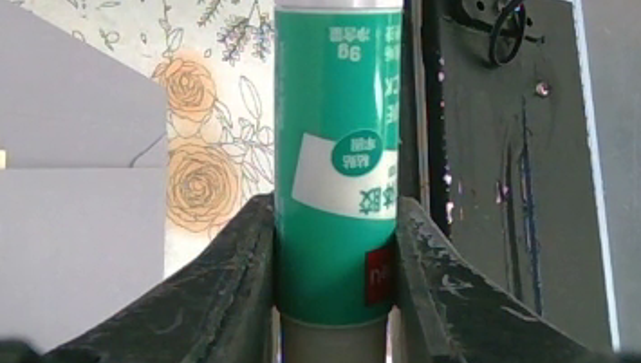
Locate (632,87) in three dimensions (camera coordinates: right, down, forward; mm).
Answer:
(213, -64, 518)

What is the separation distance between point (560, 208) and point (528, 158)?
37 millimetres

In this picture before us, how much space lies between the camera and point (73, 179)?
0.975ft

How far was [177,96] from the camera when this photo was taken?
332 mm

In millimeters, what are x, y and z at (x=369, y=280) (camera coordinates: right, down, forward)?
(8, 15, 120)

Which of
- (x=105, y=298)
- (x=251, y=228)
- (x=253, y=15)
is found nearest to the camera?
(x=251, y=228)

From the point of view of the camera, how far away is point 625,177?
0.491 metres

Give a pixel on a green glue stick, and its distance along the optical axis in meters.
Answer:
(336, 127), 0.112 meters

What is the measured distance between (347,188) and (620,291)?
0.397 metres

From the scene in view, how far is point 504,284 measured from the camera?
0.416 m

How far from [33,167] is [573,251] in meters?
0.300

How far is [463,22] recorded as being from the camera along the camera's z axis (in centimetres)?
43.3

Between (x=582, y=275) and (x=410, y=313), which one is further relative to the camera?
(x=582, y=275)

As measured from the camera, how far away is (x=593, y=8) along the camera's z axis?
51.1cm

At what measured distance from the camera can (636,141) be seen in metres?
0.506

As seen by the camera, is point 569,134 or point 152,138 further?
point 569,134

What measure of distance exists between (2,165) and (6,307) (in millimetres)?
51

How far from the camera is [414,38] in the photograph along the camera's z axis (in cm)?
42.7
